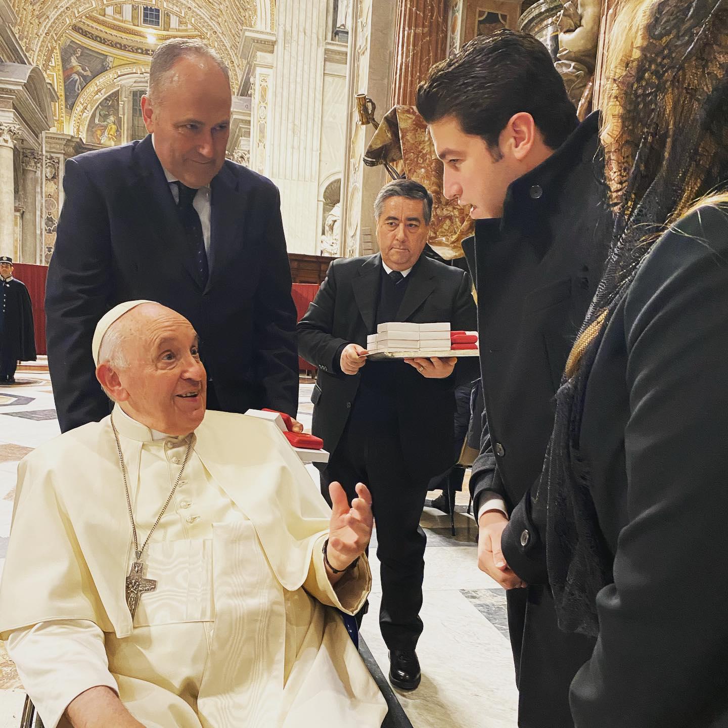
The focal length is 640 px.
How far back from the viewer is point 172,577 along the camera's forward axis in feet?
5.20

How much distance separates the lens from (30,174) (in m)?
24.5

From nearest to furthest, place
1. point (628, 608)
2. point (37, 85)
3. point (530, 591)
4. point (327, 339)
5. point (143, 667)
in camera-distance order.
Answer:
1. point (628, 608)
2. point (530, 591)
3. point (143, 667)
4. point (327, 339)
5. point (37, 85)

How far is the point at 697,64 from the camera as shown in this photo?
2.43 feet

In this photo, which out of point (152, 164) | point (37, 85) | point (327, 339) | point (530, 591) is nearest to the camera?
point (530, 591)

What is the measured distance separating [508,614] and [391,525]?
1.20 metres

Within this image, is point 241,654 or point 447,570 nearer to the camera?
point 241,654

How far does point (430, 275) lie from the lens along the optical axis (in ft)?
9.01

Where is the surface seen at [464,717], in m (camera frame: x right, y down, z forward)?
(0.37, 1.31, 2.36)

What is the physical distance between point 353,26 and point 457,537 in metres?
6.88

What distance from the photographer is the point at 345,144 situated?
28.4ft

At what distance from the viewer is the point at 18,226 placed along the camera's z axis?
24422 mm

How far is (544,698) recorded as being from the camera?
3.97ft

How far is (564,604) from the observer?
0.92m

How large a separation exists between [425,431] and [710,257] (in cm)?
196

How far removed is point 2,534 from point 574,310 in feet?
11.9

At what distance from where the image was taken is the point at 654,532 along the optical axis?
0.65m

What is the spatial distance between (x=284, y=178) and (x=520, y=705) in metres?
16.6

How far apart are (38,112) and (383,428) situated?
23.8 meters

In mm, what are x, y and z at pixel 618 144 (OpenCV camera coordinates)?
(338, -291, 847)

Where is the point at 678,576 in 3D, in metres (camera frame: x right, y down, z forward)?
(0.32, 0.21, 0.64)

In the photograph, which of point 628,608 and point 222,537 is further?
point 222,537

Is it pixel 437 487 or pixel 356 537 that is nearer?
pixel 356 537
